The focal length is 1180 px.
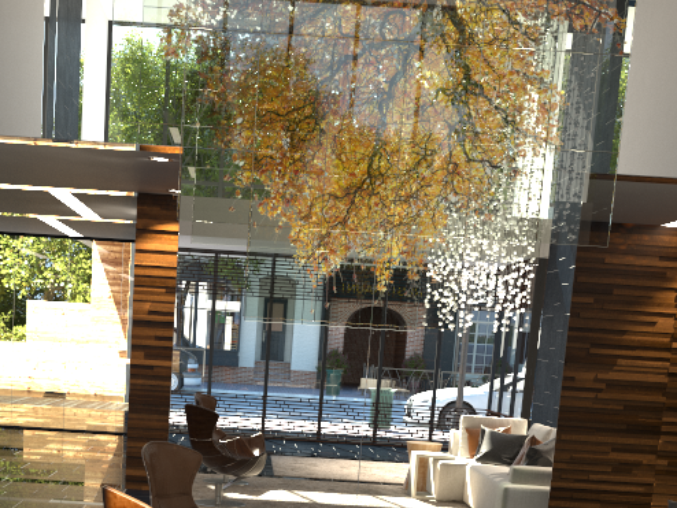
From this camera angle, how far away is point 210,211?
7696 millimetres

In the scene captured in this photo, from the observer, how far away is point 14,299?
57.2 ft

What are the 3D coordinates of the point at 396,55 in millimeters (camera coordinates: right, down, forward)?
(339, -1158, 7842)

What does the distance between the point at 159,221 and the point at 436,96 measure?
14.3 ft

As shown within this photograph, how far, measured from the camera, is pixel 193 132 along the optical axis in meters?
7.72

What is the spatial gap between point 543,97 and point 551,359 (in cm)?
188

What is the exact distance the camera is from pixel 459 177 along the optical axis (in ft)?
25.7

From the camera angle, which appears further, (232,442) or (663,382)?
(663,382)

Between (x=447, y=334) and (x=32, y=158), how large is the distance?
3.55m

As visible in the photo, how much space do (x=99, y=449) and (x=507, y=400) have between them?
7655 millimetres

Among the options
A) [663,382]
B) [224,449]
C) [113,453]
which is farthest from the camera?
[113,453]

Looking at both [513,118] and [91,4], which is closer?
[513,118]

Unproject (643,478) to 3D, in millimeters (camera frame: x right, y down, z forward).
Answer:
(2987, 2168, 11657)

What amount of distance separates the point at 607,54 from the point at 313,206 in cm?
200

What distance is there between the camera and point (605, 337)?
38.5 ft

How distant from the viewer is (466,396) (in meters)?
8.66

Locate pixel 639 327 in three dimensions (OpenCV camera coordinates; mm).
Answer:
(2865, 729, 11759)

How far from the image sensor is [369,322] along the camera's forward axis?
25.3 feet

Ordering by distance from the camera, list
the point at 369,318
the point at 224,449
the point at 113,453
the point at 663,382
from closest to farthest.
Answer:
the point at 369,318 < the point at 224,449 < the point at 663,382 < the point at 113,453

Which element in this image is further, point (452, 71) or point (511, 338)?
point (511, 338)

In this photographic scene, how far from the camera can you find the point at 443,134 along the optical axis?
7831 mm

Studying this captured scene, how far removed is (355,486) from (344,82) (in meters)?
2.77

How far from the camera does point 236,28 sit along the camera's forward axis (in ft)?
25.5
